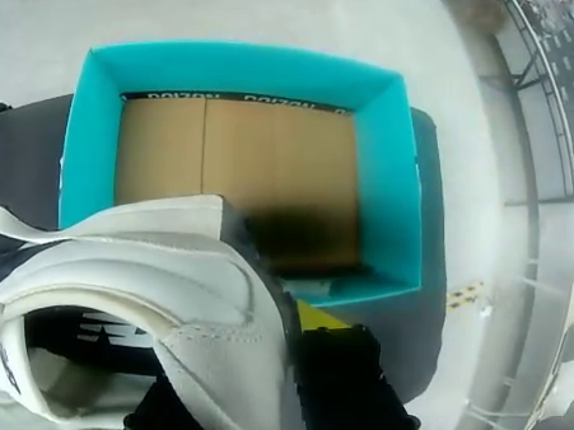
Prompt: Which is closer: the surface at (477, 317), the surface at (320, 221)?
Response: The surface at (320, 221).

Prompt: Which is closer: the surface at (84, 122), the surface at (483, 168)?
Response: The surface at (84, 122).

Prompt: Which is closer: the surface at (192, 104), the surface at (410, 279)?
Response: The surface at (410, 279).

Prompt: Which is closer: the teal shoebox at (390, 187), the surface at (348, 191)?
Response: The teal shoebox at (390, 187).

Prompt: Measure the surface at (348, 191) to the surface at (477, 317), straight line. A rough figure will do.
Response: Approx. 205 centimetres.

